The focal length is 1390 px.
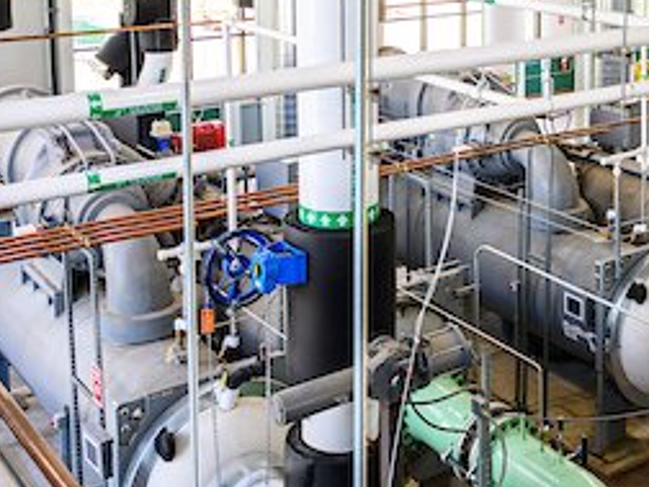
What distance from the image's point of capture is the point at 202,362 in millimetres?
5248

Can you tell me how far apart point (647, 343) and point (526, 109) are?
2.35m

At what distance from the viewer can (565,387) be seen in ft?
24.5

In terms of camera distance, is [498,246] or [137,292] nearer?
[137,292]

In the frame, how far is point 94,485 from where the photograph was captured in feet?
17.3

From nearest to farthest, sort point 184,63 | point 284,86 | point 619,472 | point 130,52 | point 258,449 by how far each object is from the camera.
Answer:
point 184,63, point 284,86, point 258,449, point 619,472, point 130,52

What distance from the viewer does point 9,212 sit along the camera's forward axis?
23.1 feet

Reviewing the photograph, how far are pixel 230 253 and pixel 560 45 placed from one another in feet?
3.74

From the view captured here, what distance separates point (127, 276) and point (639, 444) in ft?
9.09

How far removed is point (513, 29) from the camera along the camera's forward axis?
9174 mm

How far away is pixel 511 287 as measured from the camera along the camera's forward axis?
23.8ft

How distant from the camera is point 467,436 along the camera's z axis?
14.3 feet

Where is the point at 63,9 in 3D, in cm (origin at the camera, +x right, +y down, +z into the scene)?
(-211, -191, 1171)

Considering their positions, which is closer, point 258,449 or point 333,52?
point 333,52

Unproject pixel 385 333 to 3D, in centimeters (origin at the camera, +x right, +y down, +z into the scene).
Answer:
(16, 24, 371)

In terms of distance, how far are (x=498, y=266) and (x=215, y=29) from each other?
6117 millimetres

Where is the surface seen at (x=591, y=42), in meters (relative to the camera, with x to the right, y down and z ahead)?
(0.81, -0.61, 4.17)

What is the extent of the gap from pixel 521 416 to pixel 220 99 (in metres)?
2.07

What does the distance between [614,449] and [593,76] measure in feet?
8.08

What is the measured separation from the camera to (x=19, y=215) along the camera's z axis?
272 inches

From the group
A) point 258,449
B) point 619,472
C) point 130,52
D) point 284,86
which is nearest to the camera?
point 284,86

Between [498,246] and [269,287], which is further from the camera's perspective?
[498,246]

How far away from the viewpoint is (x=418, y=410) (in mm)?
4890
